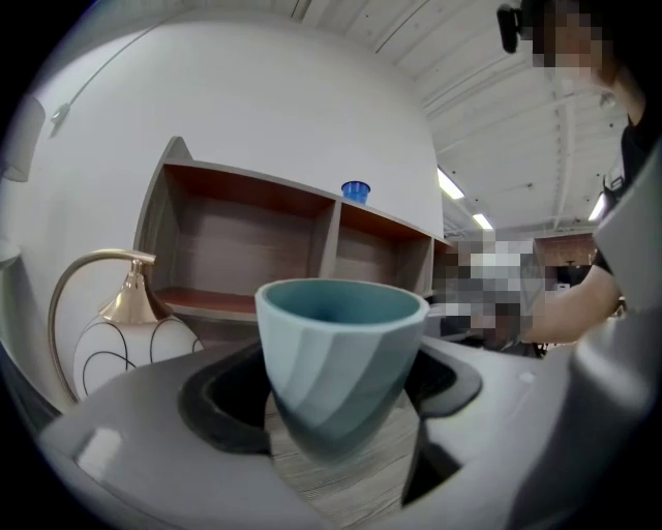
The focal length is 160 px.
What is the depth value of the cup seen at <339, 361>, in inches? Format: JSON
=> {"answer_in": 2.2}
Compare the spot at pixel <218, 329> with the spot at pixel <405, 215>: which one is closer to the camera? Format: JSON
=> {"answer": "spot at pixel <218, 329>"}
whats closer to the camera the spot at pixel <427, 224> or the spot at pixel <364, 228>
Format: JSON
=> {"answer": "spot at pixel <364, 228>"}
